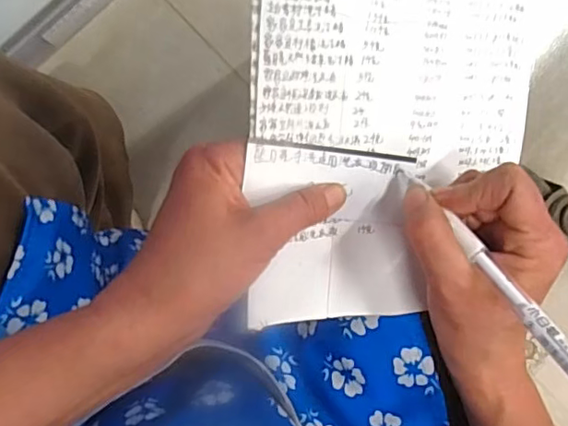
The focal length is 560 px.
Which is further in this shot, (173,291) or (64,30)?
(64,30)

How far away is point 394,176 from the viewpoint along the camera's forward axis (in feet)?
0.987

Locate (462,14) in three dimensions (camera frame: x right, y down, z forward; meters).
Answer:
(0.098, -0.109, 0.289)

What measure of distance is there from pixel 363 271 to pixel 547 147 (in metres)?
0.630

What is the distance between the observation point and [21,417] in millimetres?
240

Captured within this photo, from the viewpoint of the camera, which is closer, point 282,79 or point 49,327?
point 49,327

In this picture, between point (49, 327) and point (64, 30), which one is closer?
point (49, 327)

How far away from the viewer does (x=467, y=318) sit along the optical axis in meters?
0.268

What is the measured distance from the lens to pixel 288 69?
0.905ft

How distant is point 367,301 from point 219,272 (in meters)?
0.103

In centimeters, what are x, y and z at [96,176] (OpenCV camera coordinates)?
(-15.9, -3.4, 49.9)

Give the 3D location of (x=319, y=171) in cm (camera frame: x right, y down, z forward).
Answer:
(1.9, -2.3, 29.2)

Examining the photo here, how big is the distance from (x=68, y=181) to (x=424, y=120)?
0.257m

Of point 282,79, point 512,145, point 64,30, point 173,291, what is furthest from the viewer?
point 64,30

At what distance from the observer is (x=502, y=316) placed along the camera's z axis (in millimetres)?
265

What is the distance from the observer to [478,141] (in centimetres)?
30.6

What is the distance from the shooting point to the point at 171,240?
0.821 feet

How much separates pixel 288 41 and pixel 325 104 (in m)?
0.037

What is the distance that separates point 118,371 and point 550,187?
2.102 ft

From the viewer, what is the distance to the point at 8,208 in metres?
0.350

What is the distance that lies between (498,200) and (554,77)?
65.2 centimetres

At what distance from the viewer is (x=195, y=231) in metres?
0.250

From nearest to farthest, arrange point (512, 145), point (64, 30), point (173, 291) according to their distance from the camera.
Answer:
point (173, 291) → point (512, 145) → point (64, 30)
